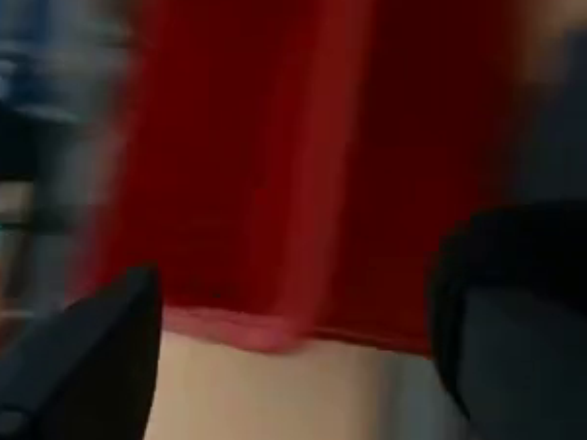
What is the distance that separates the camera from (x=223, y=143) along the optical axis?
0.80 meters

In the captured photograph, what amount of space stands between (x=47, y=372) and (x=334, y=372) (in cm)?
60.1

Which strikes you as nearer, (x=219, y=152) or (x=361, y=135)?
(x=361, y=135)

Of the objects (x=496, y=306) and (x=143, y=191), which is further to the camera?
(x=143, y=191)

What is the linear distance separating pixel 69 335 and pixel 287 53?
32.47 inches

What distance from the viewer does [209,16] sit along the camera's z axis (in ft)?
2.66

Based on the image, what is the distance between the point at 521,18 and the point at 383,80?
0.636ft

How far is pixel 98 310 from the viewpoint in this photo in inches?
3.30

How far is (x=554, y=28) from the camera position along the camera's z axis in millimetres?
581

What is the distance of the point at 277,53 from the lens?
862 millimetres

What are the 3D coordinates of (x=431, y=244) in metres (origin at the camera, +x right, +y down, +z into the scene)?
(0.094, 0.016, 0.441)

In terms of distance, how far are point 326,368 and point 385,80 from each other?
1.118 ft

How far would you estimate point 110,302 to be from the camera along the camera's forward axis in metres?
0.09

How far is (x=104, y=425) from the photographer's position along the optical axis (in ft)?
0.25

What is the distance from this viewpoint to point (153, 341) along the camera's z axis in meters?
0.10

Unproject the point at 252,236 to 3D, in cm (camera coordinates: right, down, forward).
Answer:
(-5.4, 2.0, 81.5)

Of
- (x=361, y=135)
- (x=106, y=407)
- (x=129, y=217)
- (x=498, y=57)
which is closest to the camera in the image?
(x=106, y=407)

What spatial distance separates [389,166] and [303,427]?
1.163 ft

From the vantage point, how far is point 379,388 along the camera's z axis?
1.950 feet

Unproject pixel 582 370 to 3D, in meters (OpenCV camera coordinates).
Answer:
(0.032, 0.017, 0.074)

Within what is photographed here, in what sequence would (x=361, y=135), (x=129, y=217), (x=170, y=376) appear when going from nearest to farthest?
(x=361, y=135) → (x=129, y=217) → (x=170, y=376)

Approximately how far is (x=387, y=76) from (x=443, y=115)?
62mm

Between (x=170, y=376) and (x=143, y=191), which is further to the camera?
(x=170, y=376)
